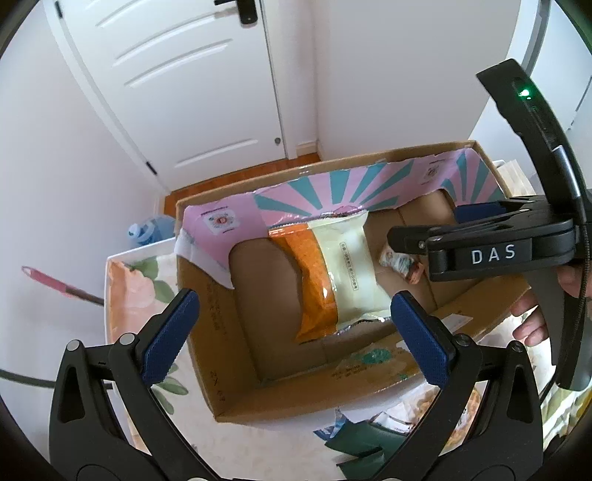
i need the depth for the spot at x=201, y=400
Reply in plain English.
Around 185 mm.

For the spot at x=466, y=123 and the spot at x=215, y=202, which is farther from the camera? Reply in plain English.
That would be the spot at x=466, y=123.

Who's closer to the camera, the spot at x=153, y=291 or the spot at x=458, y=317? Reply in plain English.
It's the spot at x=458, y=317.

